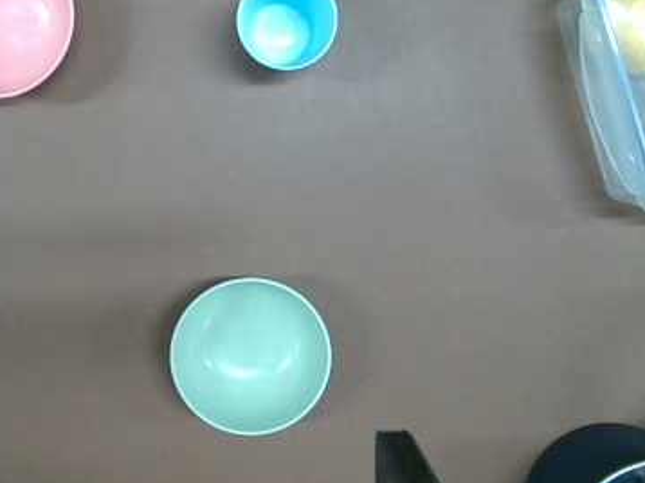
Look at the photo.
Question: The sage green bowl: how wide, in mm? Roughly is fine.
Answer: 138

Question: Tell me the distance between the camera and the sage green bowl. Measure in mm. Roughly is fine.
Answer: 627

